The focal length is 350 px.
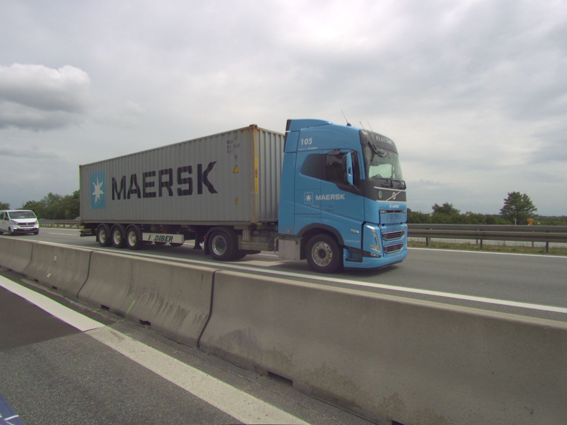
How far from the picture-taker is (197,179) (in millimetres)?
11700

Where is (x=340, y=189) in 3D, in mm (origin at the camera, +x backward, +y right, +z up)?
(-10348, 1615, 647)

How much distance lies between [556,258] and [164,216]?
42.2 ft

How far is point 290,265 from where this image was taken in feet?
32.4

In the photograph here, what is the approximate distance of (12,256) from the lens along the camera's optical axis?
9279 mm

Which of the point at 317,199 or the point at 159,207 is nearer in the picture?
the point at 317,199

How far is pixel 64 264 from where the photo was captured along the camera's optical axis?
22.2 ft

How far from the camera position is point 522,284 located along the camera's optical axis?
7184 mm

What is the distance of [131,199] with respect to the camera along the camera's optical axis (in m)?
14.4

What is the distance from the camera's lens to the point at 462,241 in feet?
51.6

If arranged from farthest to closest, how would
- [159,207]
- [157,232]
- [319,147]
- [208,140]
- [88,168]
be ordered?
1. [88,168]
2. [157,232]
3. [159,207]
4. [208,140]
5. [319,147]

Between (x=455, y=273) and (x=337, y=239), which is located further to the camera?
(x=337, y=239)

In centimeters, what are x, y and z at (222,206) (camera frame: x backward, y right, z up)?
(-1168, -205, 20)

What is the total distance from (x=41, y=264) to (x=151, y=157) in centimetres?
658

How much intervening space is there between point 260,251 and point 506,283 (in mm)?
5707

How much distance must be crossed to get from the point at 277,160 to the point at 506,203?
257ft

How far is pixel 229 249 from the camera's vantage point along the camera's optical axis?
35.1 feet

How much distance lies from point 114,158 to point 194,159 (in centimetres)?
560

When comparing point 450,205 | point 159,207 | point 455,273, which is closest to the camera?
point 455,273

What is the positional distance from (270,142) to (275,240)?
2.68 metres

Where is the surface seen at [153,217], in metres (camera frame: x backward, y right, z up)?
(-13.34, -5.02, -0.18)

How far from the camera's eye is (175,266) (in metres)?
9.90

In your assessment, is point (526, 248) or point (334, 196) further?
point (526, 248)
